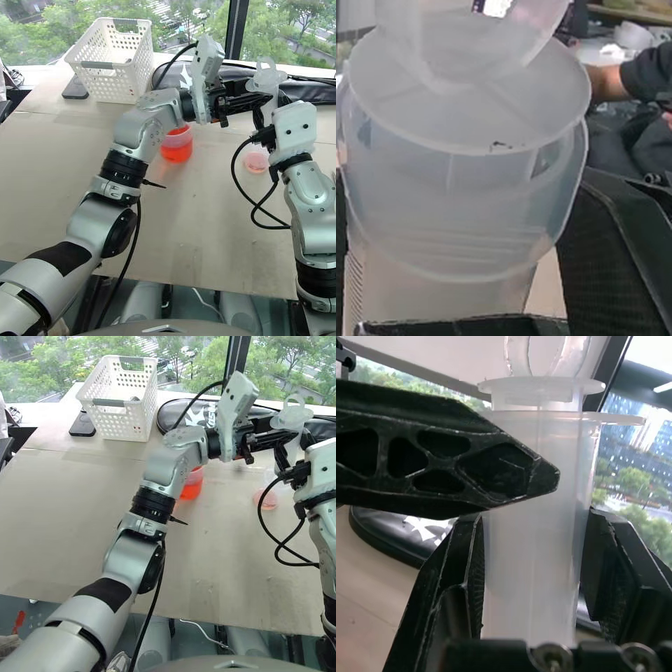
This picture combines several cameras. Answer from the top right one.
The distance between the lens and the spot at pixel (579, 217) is 9.0 centimeters.
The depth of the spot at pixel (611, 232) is 7.9 centimeters.
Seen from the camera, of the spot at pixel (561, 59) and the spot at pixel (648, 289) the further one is the spot at pixel (561, 59).
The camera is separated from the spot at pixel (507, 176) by 8.2 centimeters.
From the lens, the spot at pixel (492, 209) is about 8.4 centimeters away.
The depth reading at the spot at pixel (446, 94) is 8.4 centimeters.
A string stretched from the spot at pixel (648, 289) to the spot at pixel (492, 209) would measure 2.5 centimeters.
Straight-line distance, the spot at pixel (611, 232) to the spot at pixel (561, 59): 3.0 centimeters.
